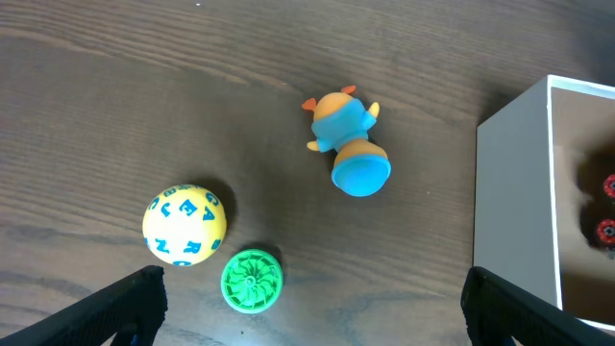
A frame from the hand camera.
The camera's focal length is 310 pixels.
Input: If x were measured rightward from the left edge, which of the yellow lettered ball and the image centre would have the higher x, the object or the centre?
Output: the centre
Input: Should an alarm that triggers when the green disc is left of the gripper in the camera view stay silent?
Output: no
